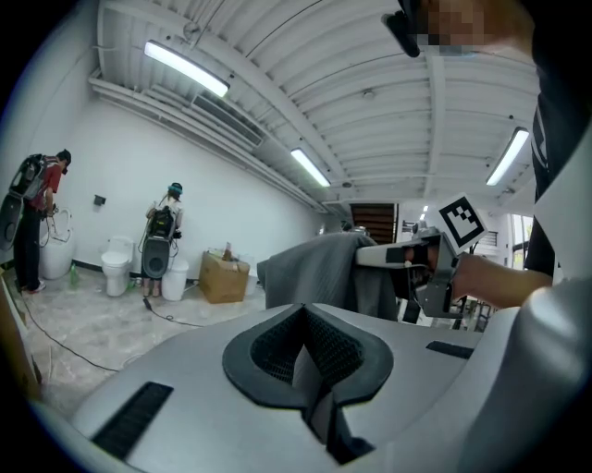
[request] What's the difference between how far pixel (273, 162) is and how far pixel (199, 282) is from the camera? Round it. Don't use digits.
[reply] Eighty-one centimetres
[request] Depth estimate for pixel (283, 164), please. Round it. Don't use digits.
[reply] Three hundred centimetres
[request] Compute the norm of the vector from pixel (273, 162) to pixel (283, 164). Round it. Don't use digits.
[reply] Twenty-four centimetres
